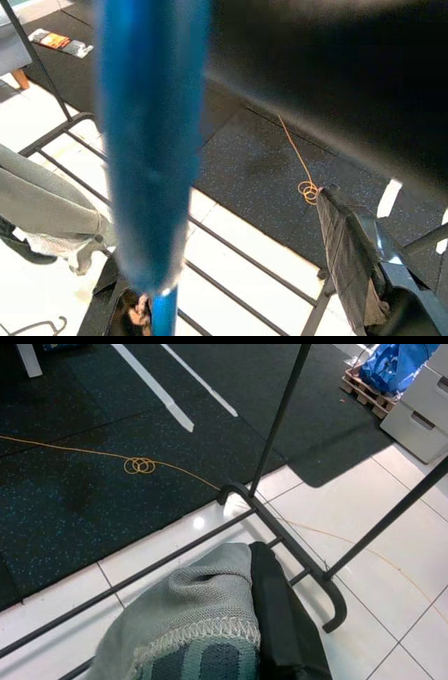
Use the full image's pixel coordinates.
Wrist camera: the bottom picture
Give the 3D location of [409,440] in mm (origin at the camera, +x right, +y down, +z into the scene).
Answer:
(776, -299, 1325)

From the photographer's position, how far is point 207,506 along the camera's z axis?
0.964 m

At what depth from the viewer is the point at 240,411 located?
4.029 feet

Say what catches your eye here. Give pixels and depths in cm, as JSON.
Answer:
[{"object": "grey cloth", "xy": [193, 643], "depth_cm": 6.5}]

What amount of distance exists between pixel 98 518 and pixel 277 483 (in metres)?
0.582

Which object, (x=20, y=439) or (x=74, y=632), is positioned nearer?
(x=74, y=632)

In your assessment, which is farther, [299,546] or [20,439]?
[20,439]

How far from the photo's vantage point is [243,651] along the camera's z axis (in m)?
0.063

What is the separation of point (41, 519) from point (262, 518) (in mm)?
584

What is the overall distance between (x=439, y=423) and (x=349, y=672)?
1.005 m

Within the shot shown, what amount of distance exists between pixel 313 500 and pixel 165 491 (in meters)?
0.493

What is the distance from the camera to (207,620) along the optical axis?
6.8cm

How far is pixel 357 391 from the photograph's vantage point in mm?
1438

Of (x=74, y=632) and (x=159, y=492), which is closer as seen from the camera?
(x=74, y=632)

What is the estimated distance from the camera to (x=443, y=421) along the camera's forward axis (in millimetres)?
1208

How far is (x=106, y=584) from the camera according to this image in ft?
2.526

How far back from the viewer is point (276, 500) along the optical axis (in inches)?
40.96

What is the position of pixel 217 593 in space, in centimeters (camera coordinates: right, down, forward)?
(-0.1, 1.9, 7.4)
